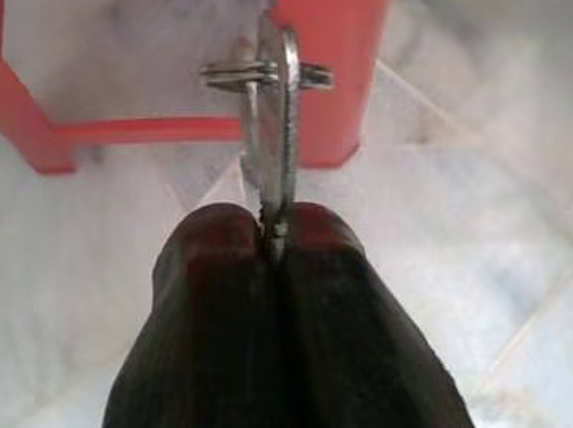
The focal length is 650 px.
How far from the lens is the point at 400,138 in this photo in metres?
0.664

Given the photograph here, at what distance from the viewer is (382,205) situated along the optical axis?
657mm

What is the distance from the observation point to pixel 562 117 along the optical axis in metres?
0.679

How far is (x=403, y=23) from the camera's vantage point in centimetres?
67.3

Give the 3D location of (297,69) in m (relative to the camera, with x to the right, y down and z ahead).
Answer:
(0.001, -0.017, 0.073)

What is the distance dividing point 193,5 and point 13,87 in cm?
28.6

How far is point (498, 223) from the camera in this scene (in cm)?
66.4

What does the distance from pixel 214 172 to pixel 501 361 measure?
0.339 m

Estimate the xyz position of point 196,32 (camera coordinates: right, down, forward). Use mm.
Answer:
(-96, -192, 663)

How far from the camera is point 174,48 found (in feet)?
2.165

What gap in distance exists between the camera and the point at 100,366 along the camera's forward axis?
2.022 ft

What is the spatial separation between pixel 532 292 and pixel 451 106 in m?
0.203

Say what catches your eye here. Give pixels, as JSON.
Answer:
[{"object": "keys", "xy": [273, 113]}]

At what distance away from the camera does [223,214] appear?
9.9 centimetres

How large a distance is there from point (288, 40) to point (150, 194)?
0.587 m
